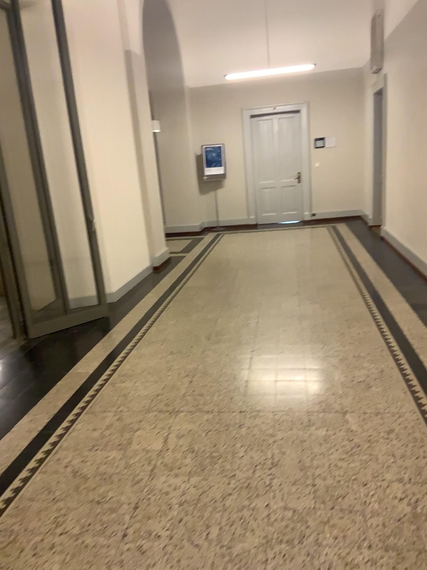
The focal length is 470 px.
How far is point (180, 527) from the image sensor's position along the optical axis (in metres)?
2.02

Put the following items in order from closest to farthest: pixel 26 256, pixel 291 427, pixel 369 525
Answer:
1. pixel 369 525
2. pixel 291 427
3. pixel 26 256

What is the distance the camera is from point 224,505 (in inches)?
84.0

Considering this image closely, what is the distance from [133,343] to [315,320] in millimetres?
1665

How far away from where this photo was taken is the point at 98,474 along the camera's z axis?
2.44m

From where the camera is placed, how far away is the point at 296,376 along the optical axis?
3.31m

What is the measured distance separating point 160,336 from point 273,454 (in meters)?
2.02

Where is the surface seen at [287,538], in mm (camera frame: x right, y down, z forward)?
(300, 1047, 1912)

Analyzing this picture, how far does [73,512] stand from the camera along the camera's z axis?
218 cm

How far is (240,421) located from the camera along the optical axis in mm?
2801

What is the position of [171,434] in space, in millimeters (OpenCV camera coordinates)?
(-238, 894, 2732)

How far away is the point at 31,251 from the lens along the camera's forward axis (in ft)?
14.8

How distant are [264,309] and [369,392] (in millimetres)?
1876

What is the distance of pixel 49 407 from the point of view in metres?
3.16

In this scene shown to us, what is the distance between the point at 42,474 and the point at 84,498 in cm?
36

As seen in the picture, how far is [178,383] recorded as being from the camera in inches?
132

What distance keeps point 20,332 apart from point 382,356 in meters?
3.24

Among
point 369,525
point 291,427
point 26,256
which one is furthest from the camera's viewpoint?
point 26,256

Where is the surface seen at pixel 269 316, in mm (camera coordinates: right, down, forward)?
(545, 360, 4570)

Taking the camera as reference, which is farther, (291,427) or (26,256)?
(26,256)

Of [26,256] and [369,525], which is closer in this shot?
[369,525]

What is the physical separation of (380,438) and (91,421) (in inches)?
67.2
